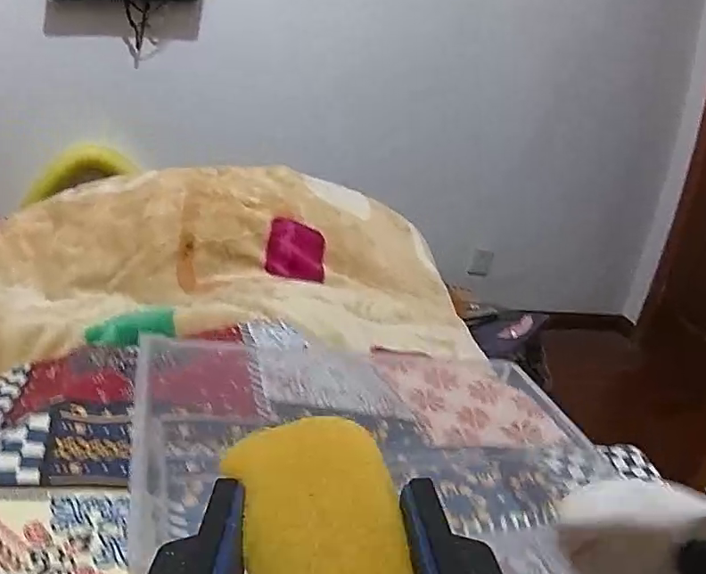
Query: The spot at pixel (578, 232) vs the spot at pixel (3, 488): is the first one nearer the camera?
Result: no
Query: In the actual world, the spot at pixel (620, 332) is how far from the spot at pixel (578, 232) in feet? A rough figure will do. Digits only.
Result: 2
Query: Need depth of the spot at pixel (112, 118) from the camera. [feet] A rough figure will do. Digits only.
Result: 4
